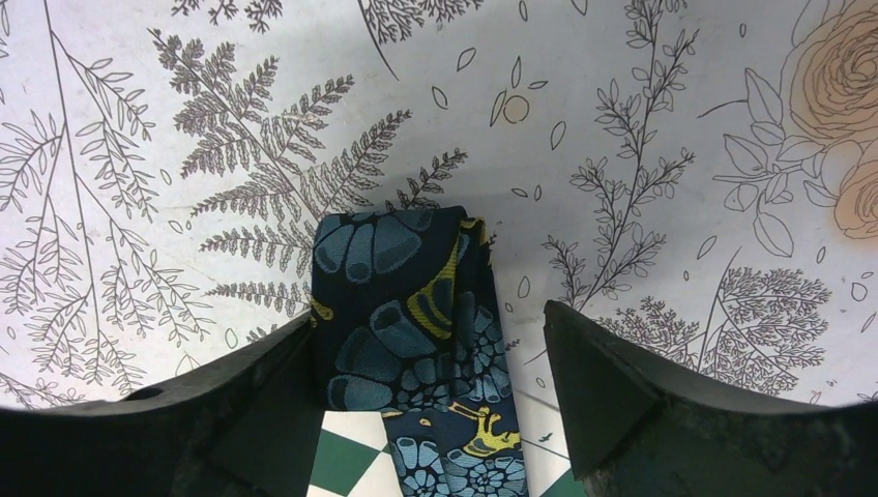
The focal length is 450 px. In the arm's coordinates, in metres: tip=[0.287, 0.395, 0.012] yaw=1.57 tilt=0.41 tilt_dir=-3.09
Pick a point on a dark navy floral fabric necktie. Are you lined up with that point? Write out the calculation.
Dark navy floral fabric necktie: pixel (410, 347)
Where the gripper would land: (440, 308)
Offset right in the image: about -0.007 m
Offset up in the image: about 0.010 m (measured in the arm's xy plane; from this camera angle, the point appears below the landing spot)
Image right, in the arm's axes = (cos(yaw), sin(yaw)) = (cos(1.57), sin(1.57)) = (0.001, 1.000)
Image up, in the arm's axes = (-sin(yaw), cos(yaw)) = (-1.000, 0.001)
Move = offset right * image right + offset up * image up = -0.007 * (0.001, 1.000) + 0.010 * (-1.000, 0.001) = (-0.010, -0.007) m
Target = tip + move = (0.287, 0.395) + (-0.010, -0.007) = (0.277, 0.388) m
Distance to move = sqrt((-0.010)^2 + (-0.007)^2) = 0.012 m
Lined up (within 0.02 m)? 0.012 < 0.02, so yes
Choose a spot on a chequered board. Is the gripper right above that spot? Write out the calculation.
Chequered board: pixel (355, 473)
Where the gripper would land: (440, 308)
Offset right in the image: about -0.039 m
Offset up in the image: about -0.093 m
Image right, in the arm's axes = (cos(yaw), sin(yaw)) = (cos(1.57), sin(1.57)) = (0.001, 1.000)
Image up, in the arm's axes = (-sin(yaw), cos(yaw)) = (-1.000, 0.001)
Move = offset right * image right + offset up * image up = -0.039 * (0.001, 1.000) + (-0.093) * (-1.000, 0.001) = (0.093, -0.039) m
Target = tip + move = (0.287, 0.395) + (0.093, -0.039) = (0.380, 0.356) m
Distance to move = sqrt(0.093^2 + (-0.039)^2) = 0.101 m
Lined up (within 0.02 m)? 0.101 >= 0.02, so no
